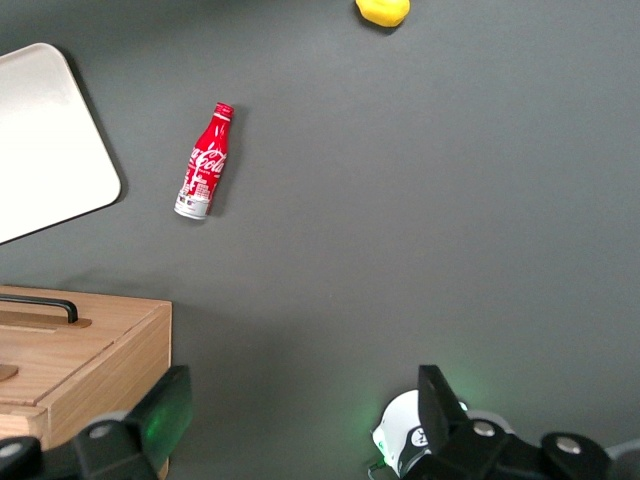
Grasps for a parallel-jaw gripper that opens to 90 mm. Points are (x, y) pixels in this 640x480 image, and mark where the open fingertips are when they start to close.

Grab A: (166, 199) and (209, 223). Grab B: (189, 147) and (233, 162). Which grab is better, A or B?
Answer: B

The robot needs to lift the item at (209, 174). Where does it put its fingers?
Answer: [[189, 153], [229, 169]]

